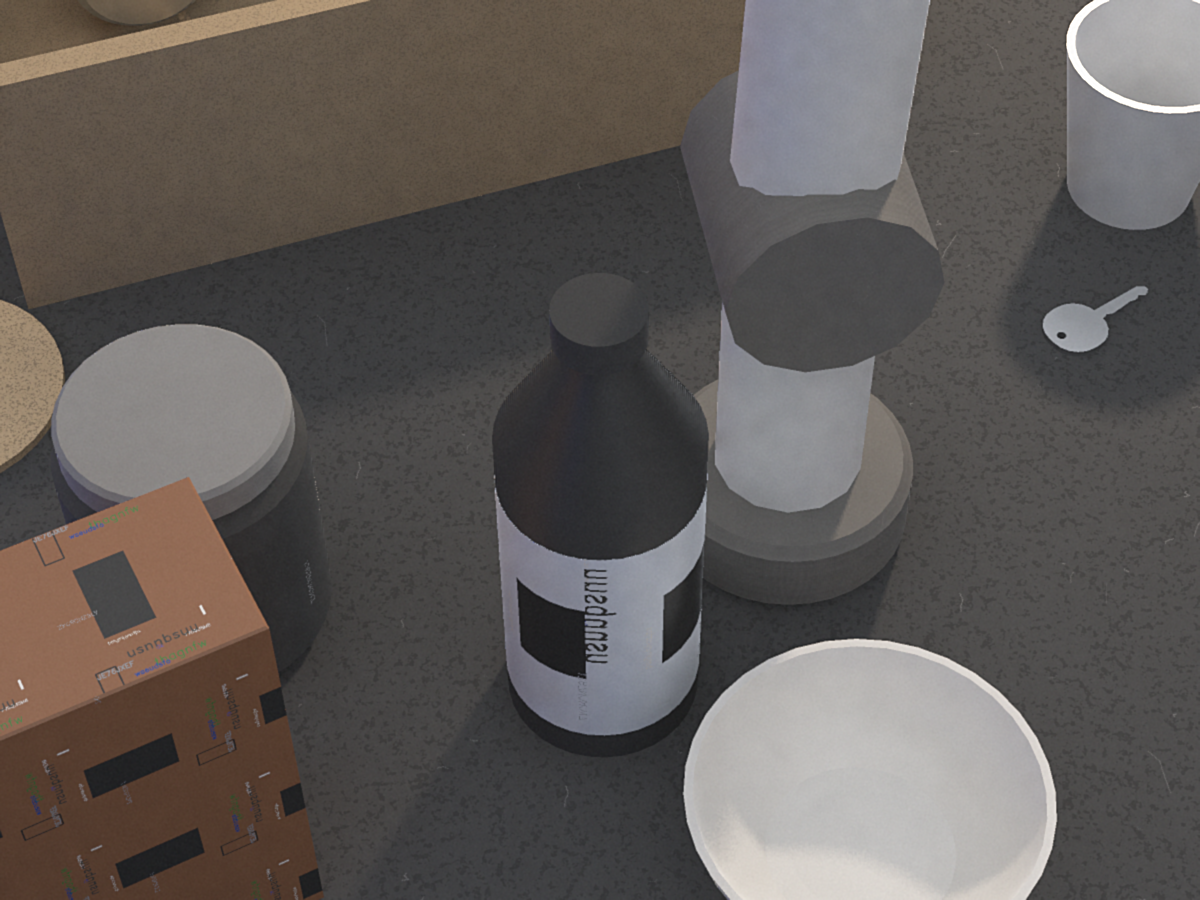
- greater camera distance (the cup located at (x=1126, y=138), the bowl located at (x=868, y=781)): cup
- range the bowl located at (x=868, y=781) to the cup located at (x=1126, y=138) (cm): 29.9
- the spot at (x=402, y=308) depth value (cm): 97.8
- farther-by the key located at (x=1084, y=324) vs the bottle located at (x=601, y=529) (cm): 23.0
